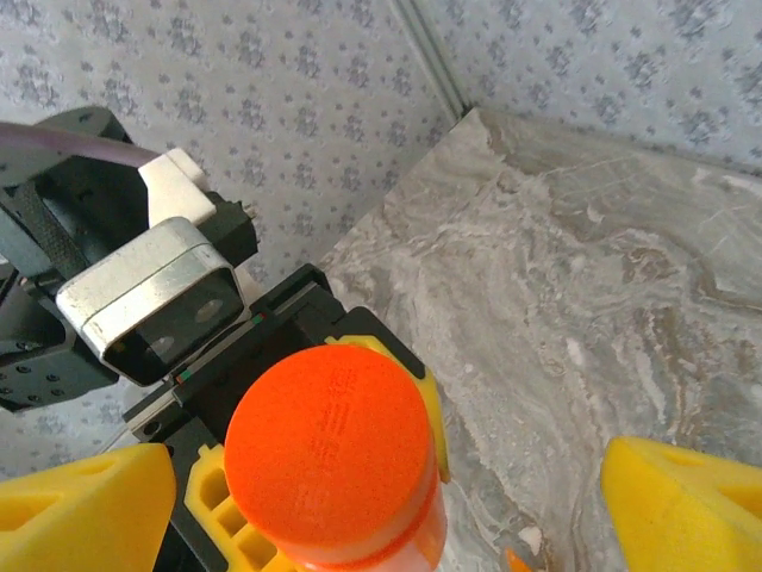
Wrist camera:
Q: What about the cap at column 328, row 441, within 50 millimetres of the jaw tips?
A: yes
